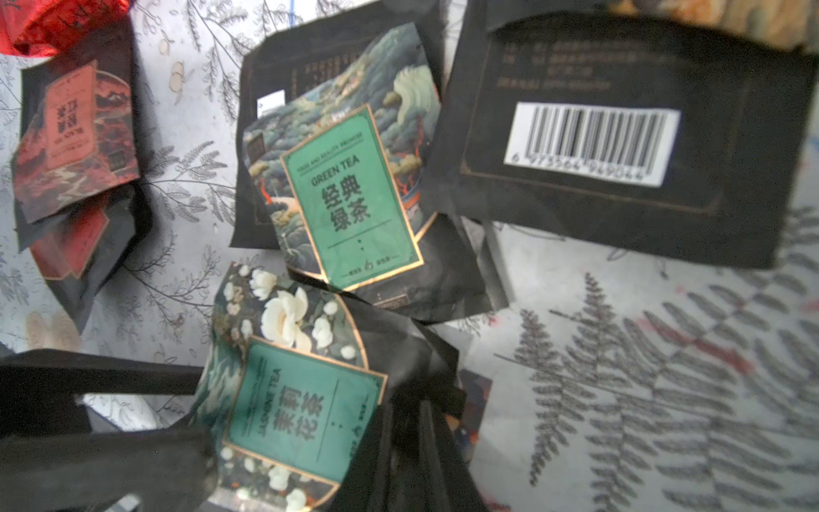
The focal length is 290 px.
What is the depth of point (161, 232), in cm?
14.9
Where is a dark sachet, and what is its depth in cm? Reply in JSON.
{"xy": [428, 280], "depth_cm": 9.2}
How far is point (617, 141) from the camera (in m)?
0.069
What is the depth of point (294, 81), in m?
0.109
